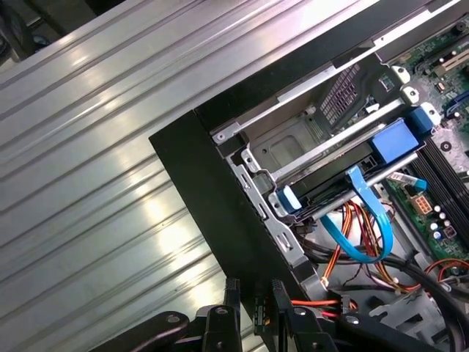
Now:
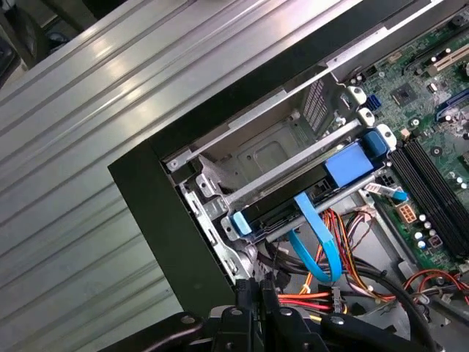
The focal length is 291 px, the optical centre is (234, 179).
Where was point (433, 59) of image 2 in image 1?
[441, 59]
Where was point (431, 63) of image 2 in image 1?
[438, 64]
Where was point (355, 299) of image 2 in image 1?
[372, 292]
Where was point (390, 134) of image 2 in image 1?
[433, 112]
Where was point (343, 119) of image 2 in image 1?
[375, 104]
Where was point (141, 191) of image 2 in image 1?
[187, 163]
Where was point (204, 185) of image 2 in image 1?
[249, 160]
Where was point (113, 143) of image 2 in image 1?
[120, 134]
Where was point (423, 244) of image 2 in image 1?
[438, 235]
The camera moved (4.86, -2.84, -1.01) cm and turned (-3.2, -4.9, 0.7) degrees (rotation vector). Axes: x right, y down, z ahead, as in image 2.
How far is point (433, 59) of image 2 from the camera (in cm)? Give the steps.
Same point in image 1: (441, 59)
Lens distortion: small
With the camera's turn undone = (441, 59) rotated by (3.2, 4.9, -0.7) degrees = (486, 27)
Shift in x = 486 - 433 = 53 px
Pixels from centre = 486 - 234 = 252 px
Depth = (focal length * move right - pixels from centre * move ahead) / shift = (291 * 4.86 - 252 * (-1.01)) / 53 = (1414.26 - (-254.52)) / 53 = 1668.78 / 53 = 31.5 cm
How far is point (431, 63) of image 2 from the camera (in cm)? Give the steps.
Same point in image 1: (438, 64)
Lens distortion: small
With the camera's turn undone = (438, 64) rotated by (3.2, 4.9, -0.7) degrees = (482, 33)
Shift in x = 482 - 431 = 51 px
Pixels from centre = 482 - 234 = 248 px
Depth = (focal length * move right - pixels from centre * move ahead) / shift = (291 * 4.86 - 248 * (-1.01)) / 51 = (1414.26 - (-250.48)) / 51 = 1664.74 / 51 = 32.6 cm
